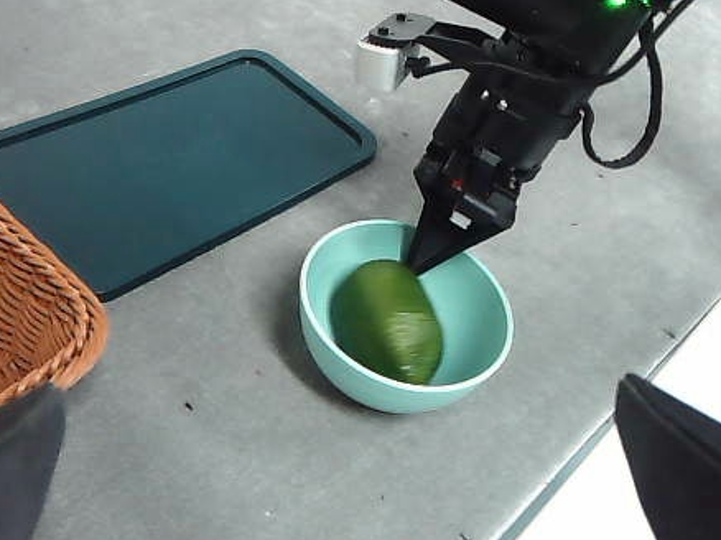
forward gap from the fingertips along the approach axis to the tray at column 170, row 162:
40.8cm
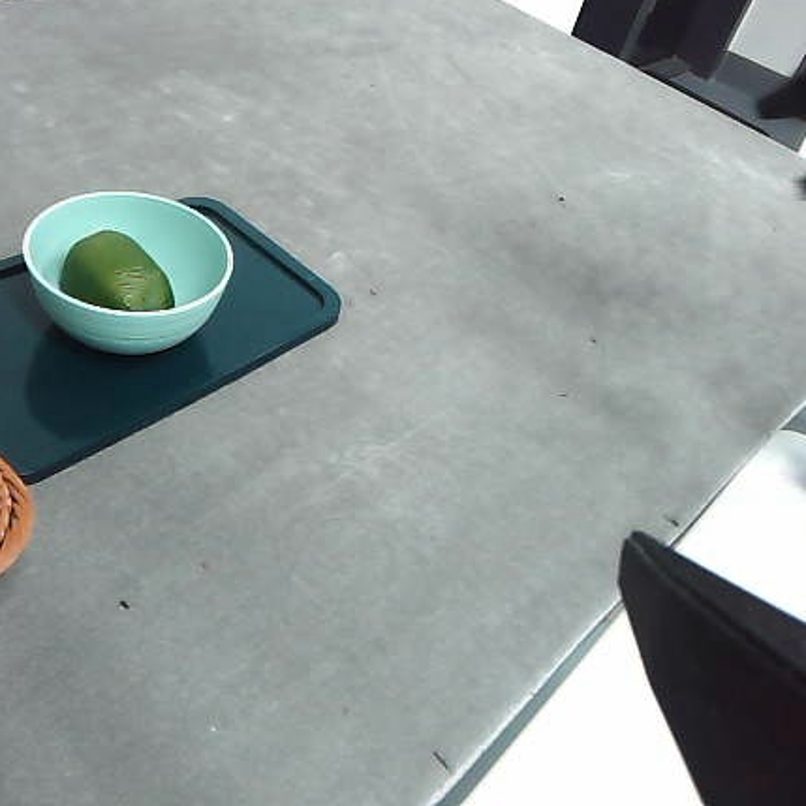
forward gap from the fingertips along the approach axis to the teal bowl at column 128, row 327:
35.5cm
